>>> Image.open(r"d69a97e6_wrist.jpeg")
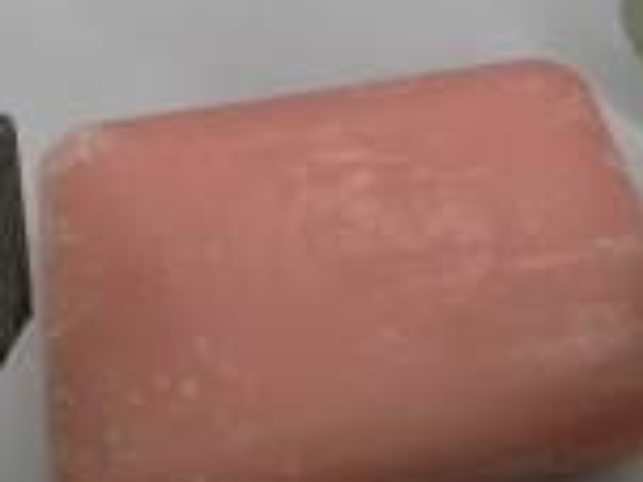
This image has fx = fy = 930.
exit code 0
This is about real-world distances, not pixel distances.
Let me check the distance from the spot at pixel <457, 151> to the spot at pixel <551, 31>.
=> 5.8 cm
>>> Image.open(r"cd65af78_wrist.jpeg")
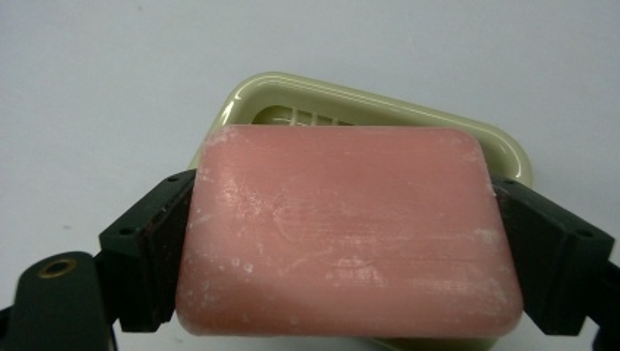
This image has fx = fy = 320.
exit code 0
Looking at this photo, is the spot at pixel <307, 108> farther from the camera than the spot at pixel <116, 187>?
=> nope
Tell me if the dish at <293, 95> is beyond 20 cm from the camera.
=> nope
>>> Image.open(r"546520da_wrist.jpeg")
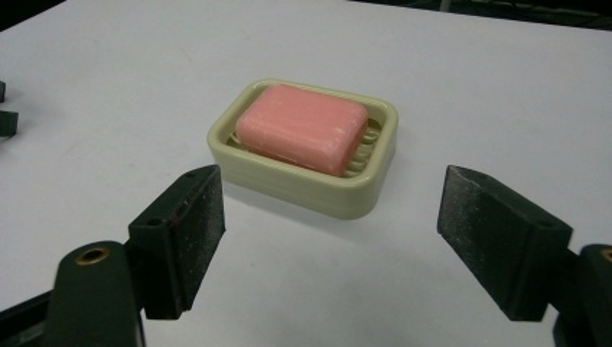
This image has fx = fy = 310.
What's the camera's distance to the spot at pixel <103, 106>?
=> 31.0 cm
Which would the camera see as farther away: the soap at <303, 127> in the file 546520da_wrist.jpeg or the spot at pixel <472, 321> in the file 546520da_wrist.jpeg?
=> the soap at <303, 127> in the file 546520da_wrist.jpeg
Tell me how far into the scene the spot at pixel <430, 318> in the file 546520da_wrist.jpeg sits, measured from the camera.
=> 16.4 cm
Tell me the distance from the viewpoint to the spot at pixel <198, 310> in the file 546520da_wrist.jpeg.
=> 17.8 cm
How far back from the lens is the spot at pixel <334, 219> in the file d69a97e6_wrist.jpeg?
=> 11.5 cm
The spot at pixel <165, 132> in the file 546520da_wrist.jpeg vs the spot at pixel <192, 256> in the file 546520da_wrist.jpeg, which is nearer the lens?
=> the spot at pixel <192, 256> in the file 546520da_wrist.jpeg
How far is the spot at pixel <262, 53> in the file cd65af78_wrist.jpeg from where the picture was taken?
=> 19.1 cm
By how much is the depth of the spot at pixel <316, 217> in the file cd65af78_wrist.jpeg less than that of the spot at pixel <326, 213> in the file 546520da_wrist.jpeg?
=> 13.6 cm
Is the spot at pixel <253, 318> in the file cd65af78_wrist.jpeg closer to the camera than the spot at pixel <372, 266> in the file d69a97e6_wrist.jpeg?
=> yep
